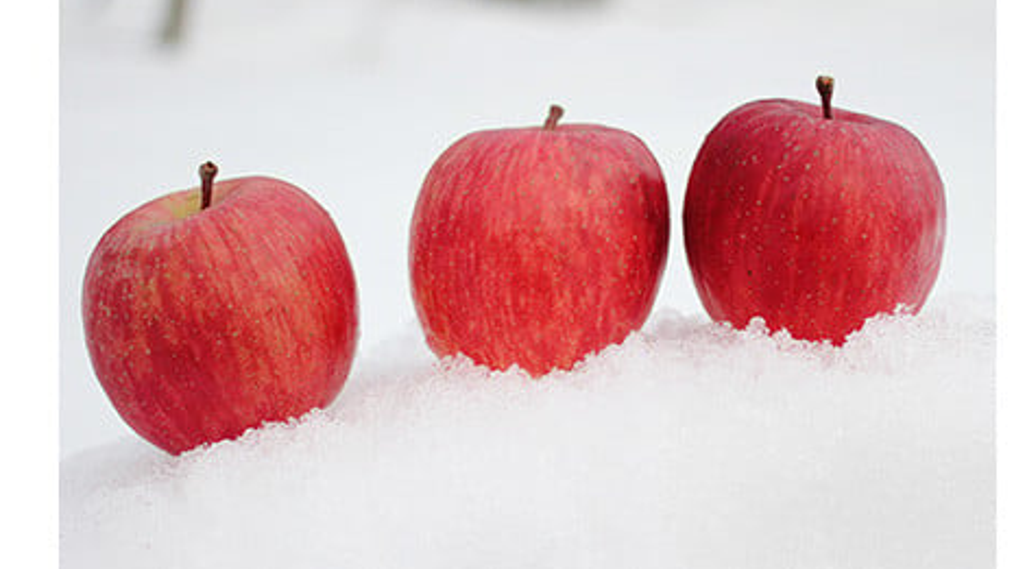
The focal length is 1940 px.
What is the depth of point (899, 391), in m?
0.574
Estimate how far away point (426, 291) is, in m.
0.603
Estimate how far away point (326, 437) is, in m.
0.576
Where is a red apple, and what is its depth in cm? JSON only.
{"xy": [221, 310], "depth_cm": 56.6}
